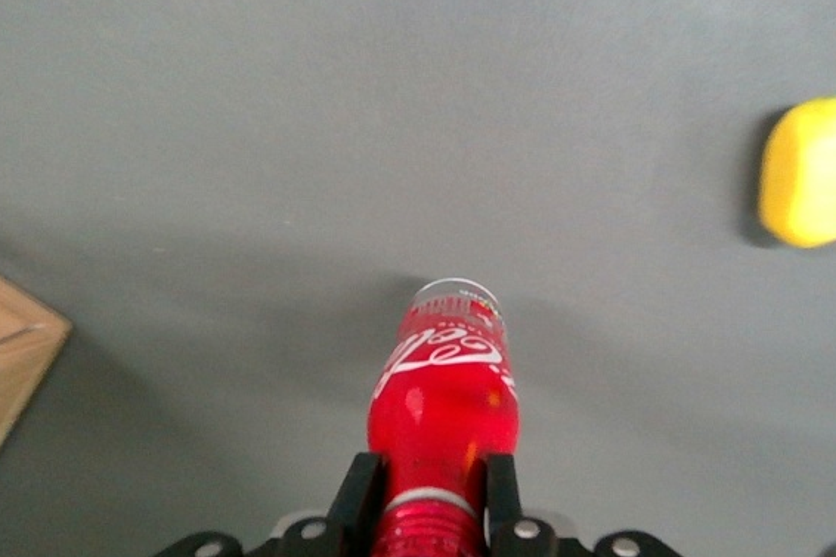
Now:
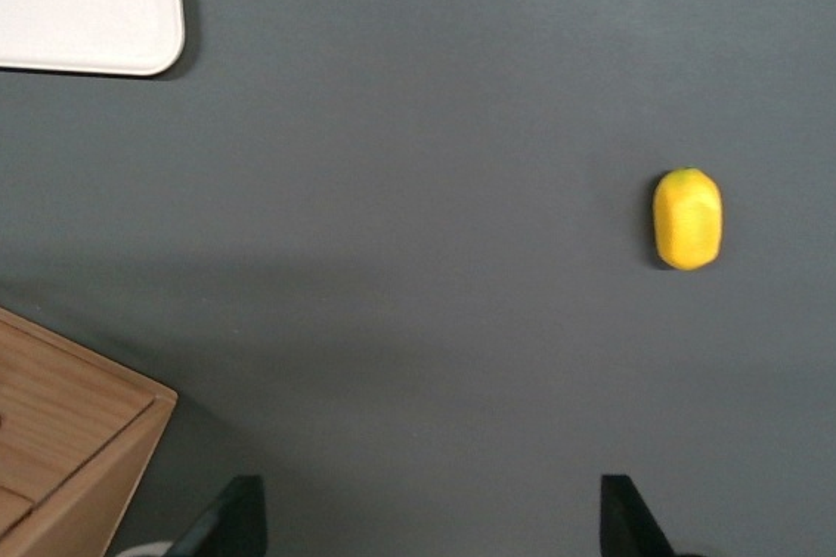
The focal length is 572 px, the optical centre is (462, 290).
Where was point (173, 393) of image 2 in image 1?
[63, 326]
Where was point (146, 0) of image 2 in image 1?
out of view
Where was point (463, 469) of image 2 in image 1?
hidden
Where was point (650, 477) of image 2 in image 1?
[691, 530]
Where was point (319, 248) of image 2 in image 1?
[290, 148]
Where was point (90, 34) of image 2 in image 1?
out of view
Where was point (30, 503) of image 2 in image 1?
out of view
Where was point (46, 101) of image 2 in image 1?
out of view
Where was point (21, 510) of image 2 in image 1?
out of view
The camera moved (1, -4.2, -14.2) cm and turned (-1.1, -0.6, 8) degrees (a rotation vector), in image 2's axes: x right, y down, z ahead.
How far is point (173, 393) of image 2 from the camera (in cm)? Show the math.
Same point in image 1: (63, 326)
Lens distortion: small
Corrected for the turn = (63, 326) rotated by (1.1, 0.6, -8) degrees = (81, 369)
Disparity in x = 81 - 173 = -92 px
Pixels from centre = 81 - 462 = -381 px
Depth = (focal length × move right - pixels from centre × move ahead) / disparity = (572 × 1 - (-381) × (-14.2)) / (-92) = (572 - 5410.2) / (-92) = -4838.2 / (-92) = 52.6 cm
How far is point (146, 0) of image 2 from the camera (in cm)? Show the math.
Same point in image 1: out of view, so can't triangulate
Depth ≈ 41.9 cm
